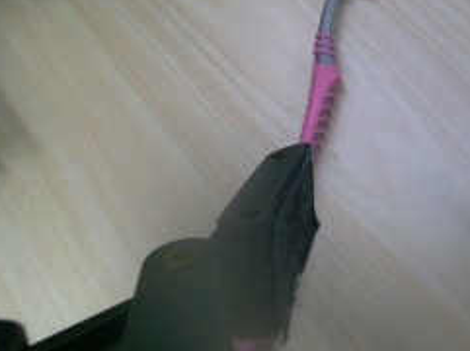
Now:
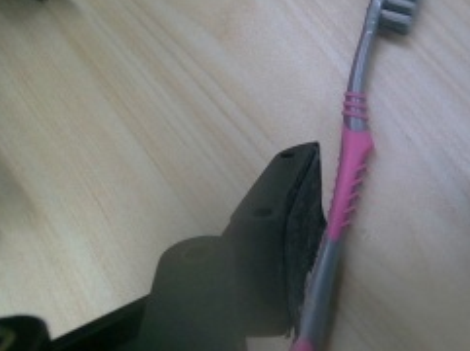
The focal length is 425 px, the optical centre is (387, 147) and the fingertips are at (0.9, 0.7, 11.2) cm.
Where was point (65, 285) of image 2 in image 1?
[65, 212]
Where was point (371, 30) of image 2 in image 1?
out of view
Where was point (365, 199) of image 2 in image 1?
[334, 126]
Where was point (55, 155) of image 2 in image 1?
[57, 99]
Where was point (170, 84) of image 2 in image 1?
[162, 37]
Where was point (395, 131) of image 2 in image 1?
[361, 68]
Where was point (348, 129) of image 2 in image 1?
[318, 64]
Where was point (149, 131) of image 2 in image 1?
[142, 77]
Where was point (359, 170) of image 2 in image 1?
[327, 97]
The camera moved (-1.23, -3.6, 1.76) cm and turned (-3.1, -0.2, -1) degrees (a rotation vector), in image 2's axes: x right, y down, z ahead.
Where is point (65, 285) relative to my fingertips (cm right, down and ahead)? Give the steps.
In image 1: (65, 212)
Lens distortion: small
With the camera's turn undone = (65, 212) rotated by (3.1, 0.2, 1) degrees = (69, 183)
Disparity in y = 183 - 285 = -102 px
Pixels from centre = 183 - 147 = 36 px
Depth = (focal length * move down - pixels from centre * move ahead) / disparity = (425 * (-3.6) - 36 * 1.76) / (-102) = (-1530 - 63.36) / (-102) = -1593.36 / (-102) = 15.6 cm
Right of the camera ~ -12.0 cm
Down from the camera ~ 5.1 cm
From the fingertips = (right, down, depth) - fingertips = (-12.0, 5.1, 15.6) - (0.9, 0.7, 11.2) = (-12.9, 4.4, 4.4) cm
Between the fingers? no
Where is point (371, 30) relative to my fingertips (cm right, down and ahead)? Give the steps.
In image 1: out of view, so can't triangulate
Depth ~ 15.7 cm
Right of the camera = (x - centre x) * depth / focal length = (371 - 387) * 15.7 / 425 = -0.6 cm
Down from the camera = (y - centre y) * depth / focal length = (30 - 147) * 15.7 / 425 = -4.3 cm
From the fingertips = (right, down, depth) - fingertips = (-0.6, -4.3, 15.7) - (0.9, 0.7, 11.2) = (-1.5, -5.0, 4.5) cm
Between the fingers? no
